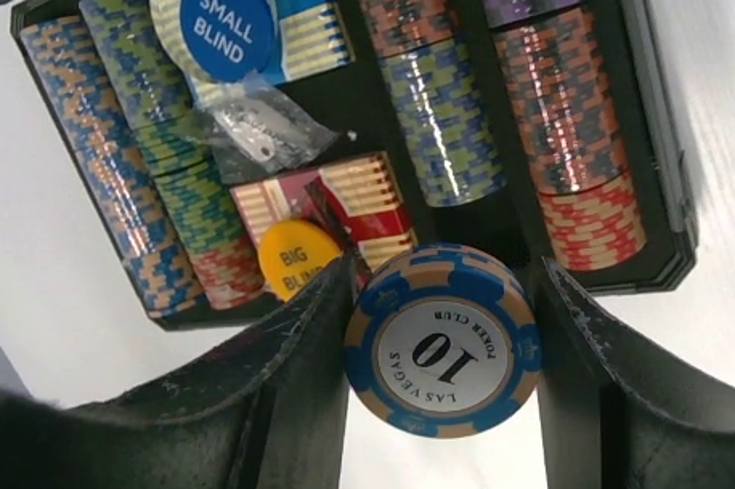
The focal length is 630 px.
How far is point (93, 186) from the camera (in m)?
0.347
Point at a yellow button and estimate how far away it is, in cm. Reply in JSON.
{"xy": [294, 250], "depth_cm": 29.9}
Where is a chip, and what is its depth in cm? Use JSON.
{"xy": [440, 347], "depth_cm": 12.5}
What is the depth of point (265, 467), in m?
0.072
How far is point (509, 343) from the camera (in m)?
0.124
